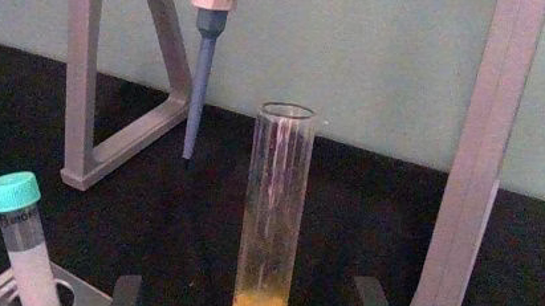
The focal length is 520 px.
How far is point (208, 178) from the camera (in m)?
0.435
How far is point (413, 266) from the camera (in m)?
0.343
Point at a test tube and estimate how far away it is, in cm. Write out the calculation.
Pixel: (284, 134)
Edge pixels: (240, 247), (294, 255)
Span in the image = √((294 - 240)² + (255 - 247)²) = 55 px
Real span ≈ 1.7 cm
Depth = focal length · real span / span in the image = 520 · 1.7 / 55 = 16.1 cm
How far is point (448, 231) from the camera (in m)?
0.275
